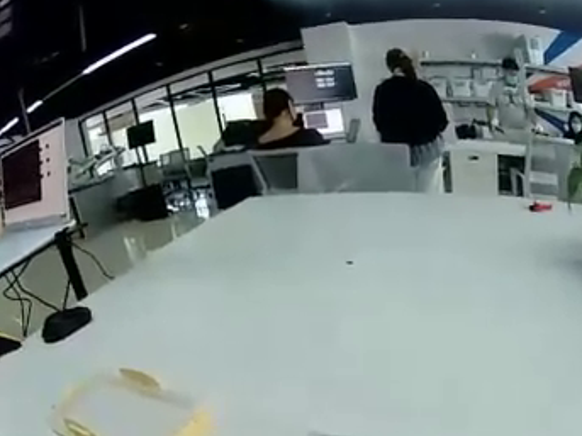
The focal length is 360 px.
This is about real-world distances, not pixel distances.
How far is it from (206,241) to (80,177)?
5135 mm

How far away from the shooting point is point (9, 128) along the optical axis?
179.62 inches

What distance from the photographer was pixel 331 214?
97.9cm

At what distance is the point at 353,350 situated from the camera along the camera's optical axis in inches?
15.57

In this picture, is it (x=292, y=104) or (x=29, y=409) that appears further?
(x=292, y=104)

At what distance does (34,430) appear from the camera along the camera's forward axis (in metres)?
0.277

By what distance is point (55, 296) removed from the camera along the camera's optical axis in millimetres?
2643

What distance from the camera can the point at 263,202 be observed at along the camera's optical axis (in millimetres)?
1242

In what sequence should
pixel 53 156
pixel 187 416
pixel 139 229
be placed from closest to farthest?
pixel 187 416
pixel 53 156
pixel 139 229

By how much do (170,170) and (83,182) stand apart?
1406 mm

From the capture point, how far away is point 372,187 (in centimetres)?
132.2

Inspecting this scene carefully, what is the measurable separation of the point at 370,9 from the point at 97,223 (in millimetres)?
5158

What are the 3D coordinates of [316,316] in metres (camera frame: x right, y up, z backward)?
(0.037, -0.134, -0.479)

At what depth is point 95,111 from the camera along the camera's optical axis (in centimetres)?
563.4

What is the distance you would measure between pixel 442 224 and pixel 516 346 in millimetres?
480

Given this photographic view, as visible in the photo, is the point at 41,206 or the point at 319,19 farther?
the point at 319,19

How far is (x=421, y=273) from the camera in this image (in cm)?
57.0

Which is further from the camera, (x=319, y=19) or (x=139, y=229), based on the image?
(x=319, y=19)

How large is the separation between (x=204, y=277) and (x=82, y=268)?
3382mm

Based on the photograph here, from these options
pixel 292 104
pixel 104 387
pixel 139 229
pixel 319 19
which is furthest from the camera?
pixel 319 19

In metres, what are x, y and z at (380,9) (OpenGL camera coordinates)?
(1.446, 3.144, -4.573)

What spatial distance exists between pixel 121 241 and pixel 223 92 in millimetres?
3237

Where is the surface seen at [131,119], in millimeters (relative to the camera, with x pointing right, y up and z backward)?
(-2710, 1860, -5752)
